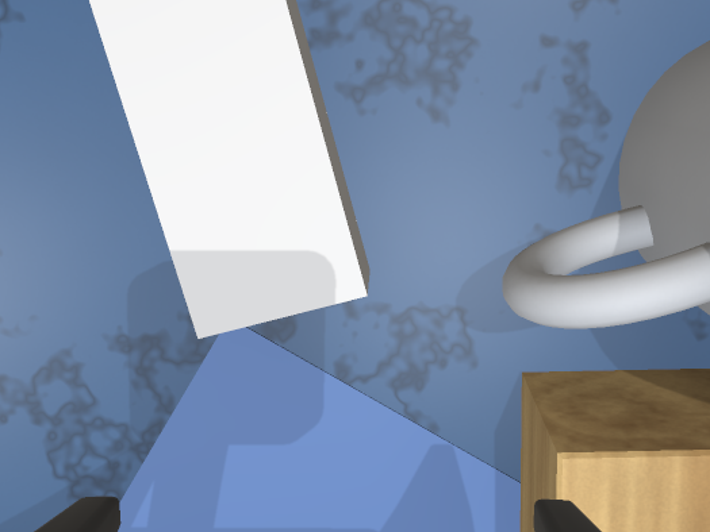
Say which is nearer to the lens: the surface at 41,346 or the block seen at 660,467.
A. the surface at 41,346
B. the block seen at 660,467
Answer: B
Quick sanity check: the surface at 657,19 more than 0.09 m out from the camera?
A. Yes
B. No
Answer: A
0.4 m — is the surface at 564,15 closer than that to the camera?
A. Yes
B. No
Answer: A
Estimate how far the block seen at 660,467 lies from the surface at 702,50 in the physical scene.
A. 0.053 m
B. 0.096 m
C. 0.173 m
Answer: B
Need depth of the surface at 177,77 from the camera.
A. 0.085 m
B. 0.183 m
Answer: B
Distance of the surface at 41,346 relative to the surface at 663,89?
A. 0.095 m
B. 0.168 m
Answer: B
Checking: how far is the surface at 177,77 from the surface at 657,19?
A. 0.063 m
B. 0.020 m
C. 0.035 m
D. 0.114 m
Answer: D
